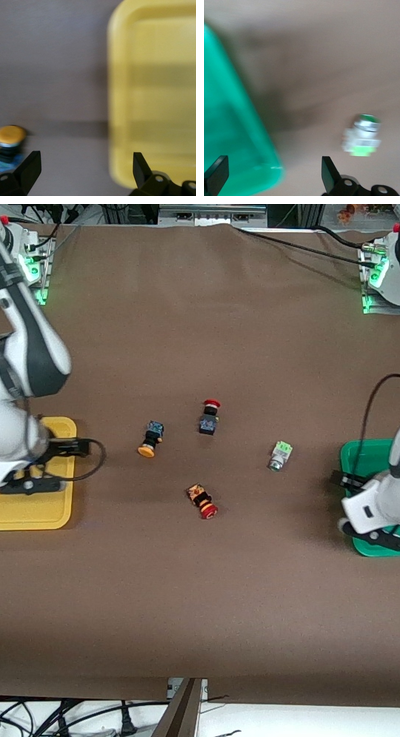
(1) how far is the tray at (214,93) in front of gripper along the direction its pointing
In centimeters, please.
Solution: 4.3 cm
(2) Up or down in my own frame, to aim at the tray at (214,93)?
Solution: up
(3) For alignment with the tray at (214,93), is a rightward move of the end effector required? Yes or no?
Solution: no
